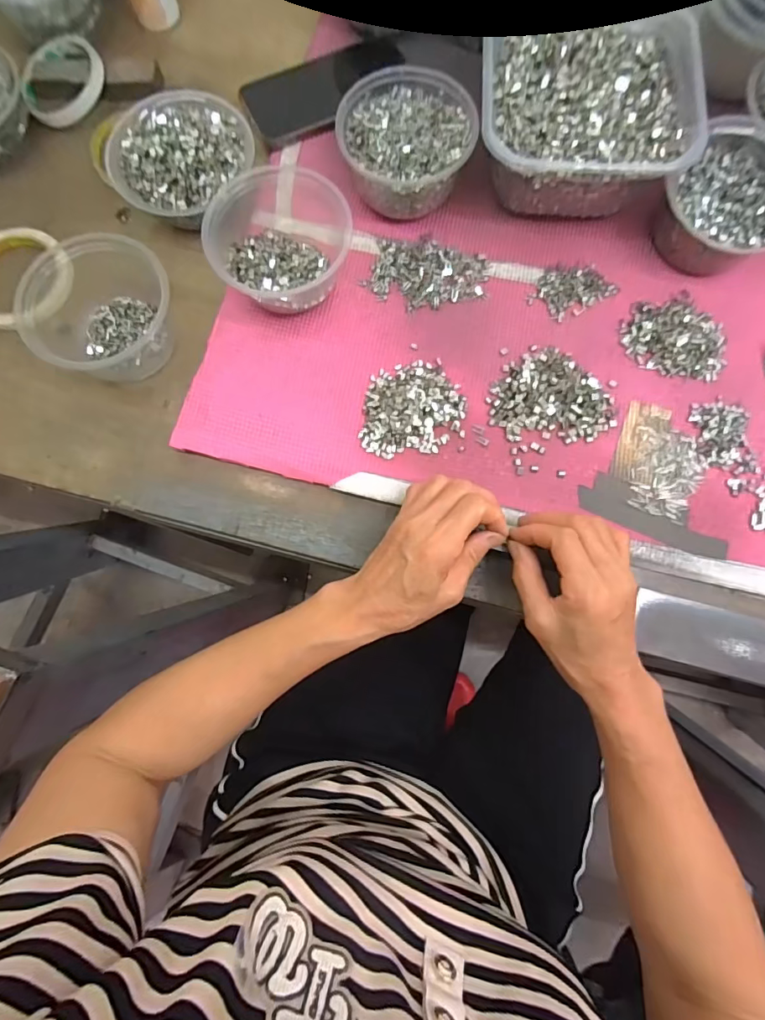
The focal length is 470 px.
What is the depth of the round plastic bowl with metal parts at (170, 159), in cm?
41.2
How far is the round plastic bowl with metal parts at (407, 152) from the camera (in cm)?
41.1
